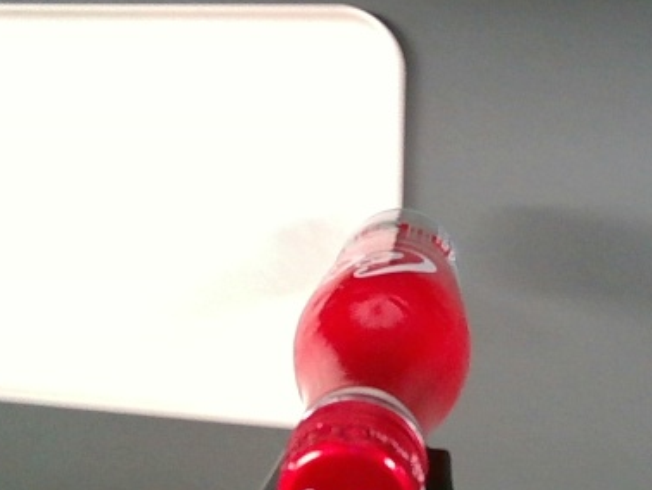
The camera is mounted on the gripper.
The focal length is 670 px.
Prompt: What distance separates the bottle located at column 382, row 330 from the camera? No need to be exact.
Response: About 16 cm.

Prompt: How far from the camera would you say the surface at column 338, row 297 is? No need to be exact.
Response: About 17 cm.

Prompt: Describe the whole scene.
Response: A red bottle with white lettering and a shiny red cap is seen from above, with its cap end toward the bottom of the picture. Behind it, a bright white tray-like object with a rounded corner fills much of the left side. Both are set against a plain grey surface, with a soft shadow on the right.

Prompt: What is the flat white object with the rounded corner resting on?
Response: It is resting on a plain grey surface.

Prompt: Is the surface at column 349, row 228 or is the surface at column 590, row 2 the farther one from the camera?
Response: The surface at column 349, row 228.

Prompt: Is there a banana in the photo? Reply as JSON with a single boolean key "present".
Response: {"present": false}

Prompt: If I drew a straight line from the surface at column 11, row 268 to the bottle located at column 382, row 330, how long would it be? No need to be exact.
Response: About 39 cm.

